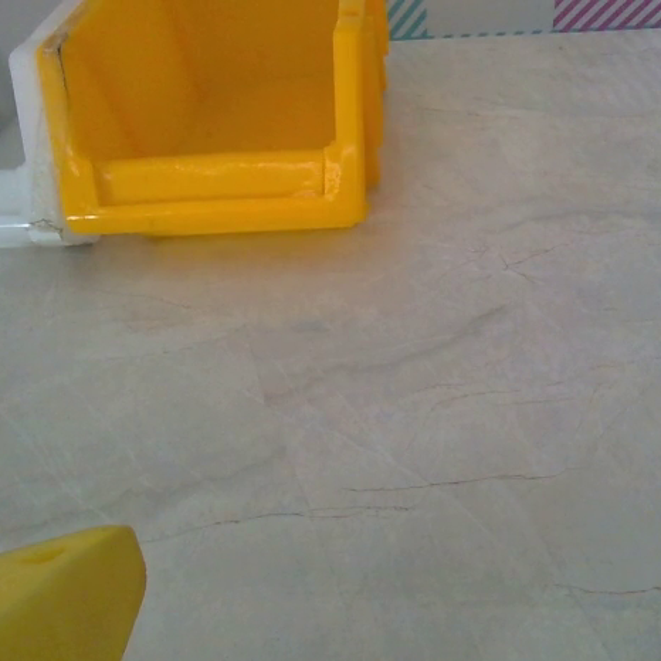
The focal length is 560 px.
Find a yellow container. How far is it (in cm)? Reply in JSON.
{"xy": [204, 117], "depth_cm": 31.2}
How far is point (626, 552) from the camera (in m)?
0.15
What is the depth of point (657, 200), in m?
0.25
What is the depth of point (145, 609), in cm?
15.3
